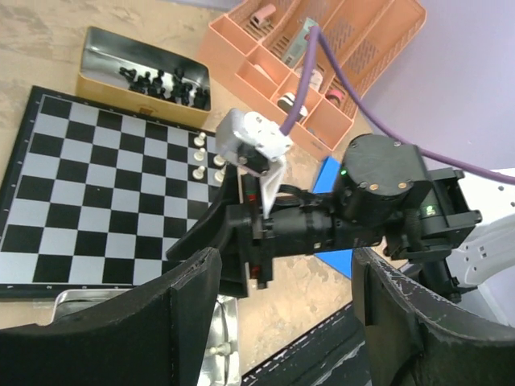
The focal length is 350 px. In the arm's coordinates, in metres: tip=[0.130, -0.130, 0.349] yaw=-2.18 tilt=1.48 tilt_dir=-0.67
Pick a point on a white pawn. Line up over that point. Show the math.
White pawn: pixel (197, 173)
Where the gripper would land: (139, 367)
Gap right in the image ≈ 0.012 m
Gap up in the image ≈ 0.273 m
Image right, in the arm's axes = (cos(yaw), sin(yaw)) = (cos(-2.18), sin(-2.18)) = (-0.572, -0.820)
Image up, in the arm's axes = (-sin(yaw), cos(yaw)) = (0.820, -0.572)
Move = gap right × image right + gap up × image up = 0.012 × (-0.572, -0.820) + 0.273 × (0.820, -0.572) = (0.217, -0.166) m
Target = tip + move = (0.130, -0.130) + (0.217, -0.166) = (0.347, -0.296) m
Length of the move = √(0.217² + (-0.166)²) = 0.273 m
Already lined up (within 0.02 m)? 0.273 ≥ 0.02, so no
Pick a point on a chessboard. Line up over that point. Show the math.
Chessboard: pixel (103, 197)
Where the gripper would land: (139, 367)
Gap right in the image ≈ -0.094 m
Gap up in the image ≈ 0.189 m
Image right, in the arm's axes = (cos(yaw), sin(yaw)) = (cos(-2.18), sin(-2.18)) = (-0.572, -0.820)
Image up, in the arm's axes = (-sin(yaw), cos(yaw)) = (0.820, -0.572)
Move = gap right × image right + gap up × image up = -0.094 × (-0.572, -0.820) + 0.189 × (0.820, -0.572) = (0.209, -0.031) m
Target = tip + move = (0.130, -0.130) + (0.209, -0.031) = (0.339, -0.161) m
Length of the move = √(0.209² + (-0.031)²) = 0.211 m
Already lined up (within 0.02 m)? 0.211 ≥ 0.02, so no
